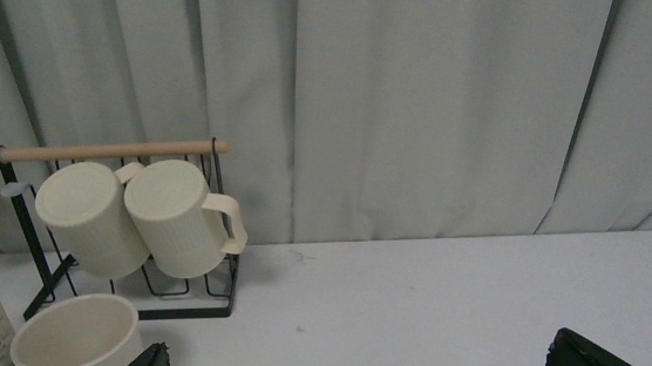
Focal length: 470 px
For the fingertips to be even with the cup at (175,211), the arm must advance 29.4 centimeters.
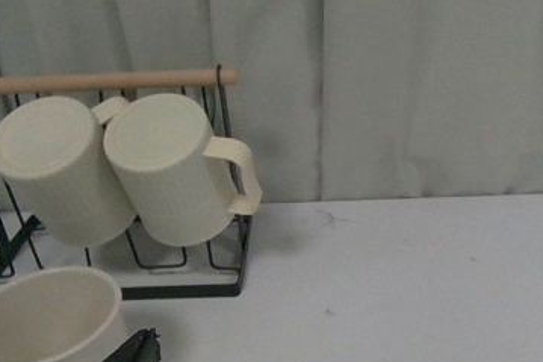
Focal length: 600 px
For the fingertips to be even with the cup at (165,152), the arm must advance 30.0 centimeters.
